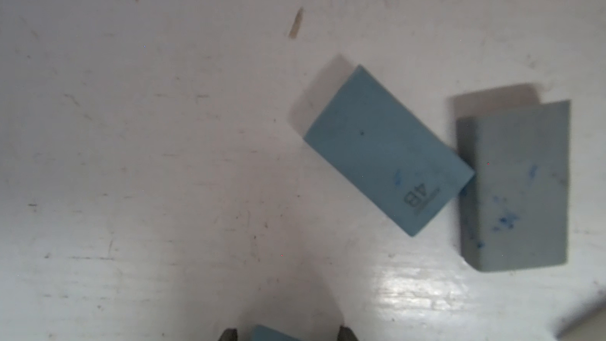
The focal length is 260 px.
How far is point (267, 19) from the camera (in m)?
0.077
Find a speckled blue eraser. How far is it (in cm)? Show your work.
Position in the image: (366, 134)
Edges: (330, 100), (444, 204)
Span in the image = sqrt((444 - 330)^2 + (204 - 100)^2) = 154 px
Physical span ≈ 4.2 cm
Distance from the camera = focal length * physical span / span in the image = 260 * 4.2 / 154 = 7.1 cm
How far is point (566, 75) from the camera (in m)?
0.072
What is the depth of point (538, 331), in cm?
8.6
